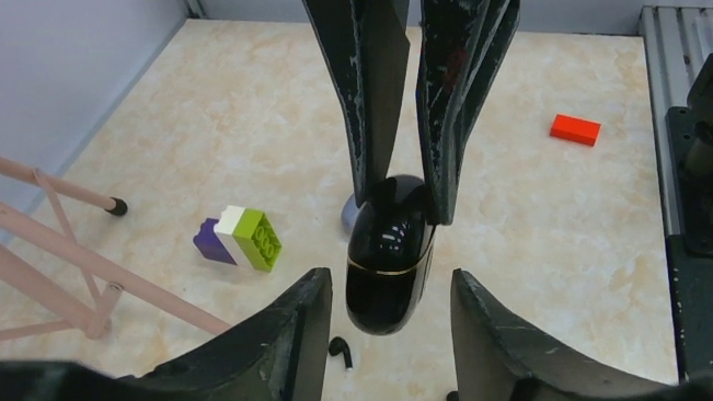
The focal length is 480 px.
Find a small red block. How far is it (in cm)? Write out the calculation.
Location: (574, 128)
Edge pixels: (553, 124), (596, 135)
Size in pixels = sqrt((596 - 553)^2 + (135 - 124)^2) = 44 px
True size: about 4.9 cm
Depth = focal length * true size / size in pixels = 480 * 4.9 / 44 = 53.5 cm
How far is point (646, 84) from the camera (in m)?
0.58
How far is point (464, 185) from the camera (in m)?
0.52
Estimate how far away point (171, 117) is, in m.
0.65
